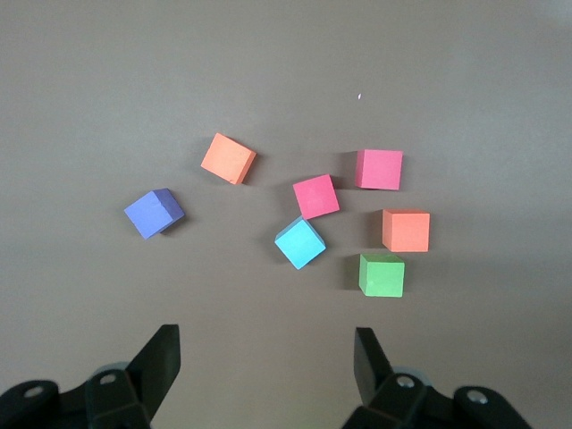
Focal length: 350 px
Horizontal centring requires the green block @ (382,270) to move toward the left.
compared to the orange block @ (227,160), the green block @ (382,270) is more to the right in this shot.
